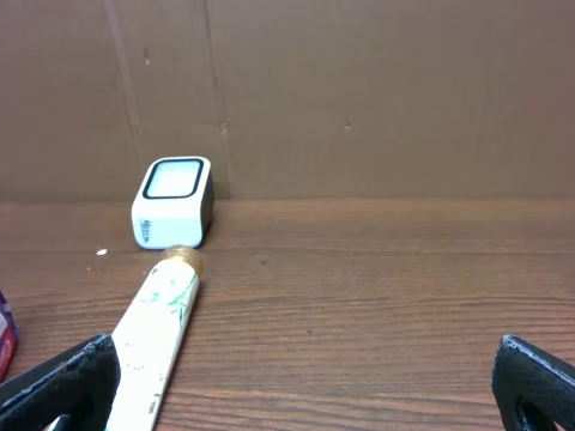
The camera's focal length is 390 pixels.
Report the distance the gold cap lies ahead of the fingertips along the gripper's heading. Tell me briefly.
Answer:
0.297 m ahead.
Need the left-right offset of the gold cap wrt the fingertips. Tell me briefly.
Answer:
From here, 0.139 m left.
